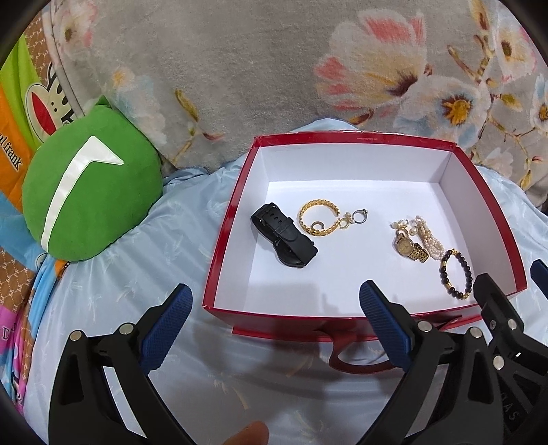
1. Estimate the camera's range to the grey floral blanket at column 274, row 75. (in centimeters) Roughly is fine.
In this image, the depth of the grey floral blanket at column 274, row 75 is roughly 26 cm.
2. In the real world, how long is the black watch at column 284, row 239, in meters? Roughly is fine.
Measured along its longest side, the black watch at column 284, row 239 is about 0.08 m.
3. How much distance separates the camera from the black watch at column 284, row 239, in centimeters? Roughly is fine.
From the viewpoint of this photo, the black watch at column 284, row 239 is 23 cm away.
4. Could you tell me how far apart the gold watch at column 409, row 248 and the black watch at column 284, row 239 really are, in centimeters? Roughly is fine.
The direct distance between the gold watch at column 409, row 248 and the black watch at column 284, row 239 works out to 16 cm.
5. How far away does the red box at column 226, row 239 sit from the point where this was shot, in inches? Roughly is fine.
The camera is separated from the red box at column 226, row 239 by 8 in.
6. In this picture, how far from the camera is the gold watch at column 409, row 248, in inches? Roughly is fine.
Seen from the camera, the gold watch at column 409, row 248 lies at a depth of 9 in.
